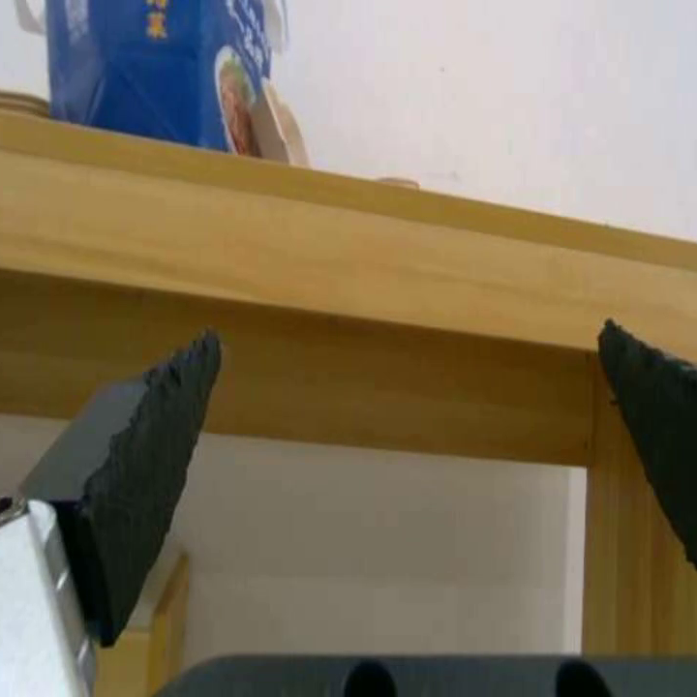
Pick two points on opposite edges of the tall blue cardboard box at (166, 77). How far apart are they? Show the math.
Actual size ≈ 22.3 cm
Endpoints: (49, 77), (261, 77)
Size in pixels = 261 - 49 = 212 px
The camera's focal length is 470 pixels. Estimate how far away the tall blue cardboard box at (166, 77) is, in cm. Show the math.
Depth = focal length * actual size / size in pixels = 470 * 22.3 / 212 = 49.4 cm
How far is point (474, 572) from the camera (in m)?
0.819
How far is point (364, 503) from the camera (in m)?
0.794
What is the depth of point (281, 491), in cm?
77.5
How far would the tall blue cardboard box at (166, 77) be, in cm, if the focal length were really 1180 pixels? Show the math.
Depth = focal length * actual size / size in pixels = 1180 * 22.3 / 212 = 124.1 cm
